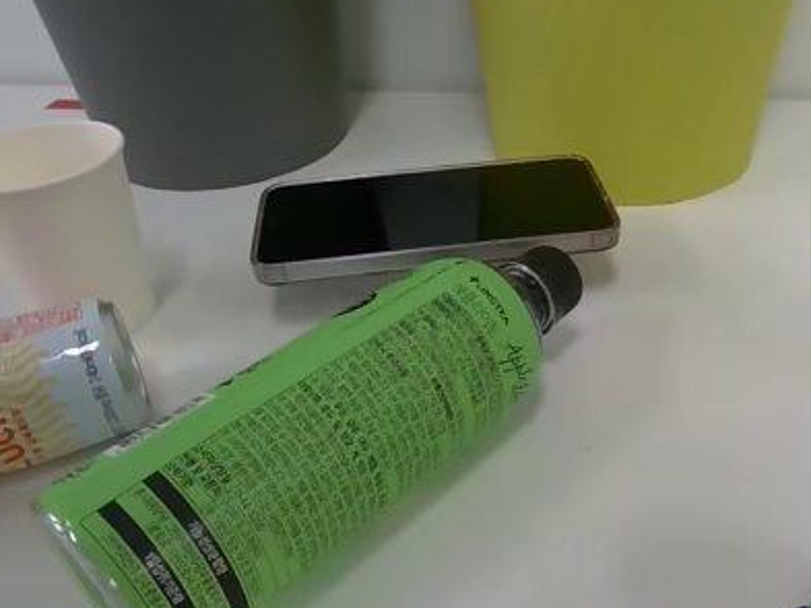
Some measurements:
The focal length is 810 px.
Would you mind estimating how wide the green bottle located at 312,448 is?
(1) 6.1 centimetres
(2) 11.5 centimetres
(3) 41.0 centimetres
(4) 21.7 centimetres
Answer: (1) 6.1 centimetres
